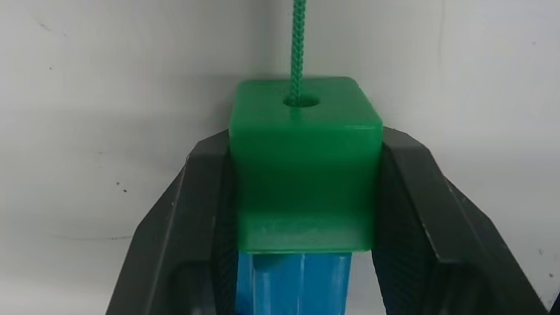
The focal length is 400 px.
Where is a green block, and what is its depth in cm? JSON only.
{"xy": [306, 161], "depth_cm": 7.4}
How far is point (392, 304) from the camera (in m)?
0.072
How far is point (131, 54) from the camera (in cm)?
9.3
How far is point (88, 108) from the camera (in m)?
0.099
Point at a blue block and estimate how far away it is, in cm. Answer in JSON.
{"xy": [293, 295], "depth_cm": 9.9}
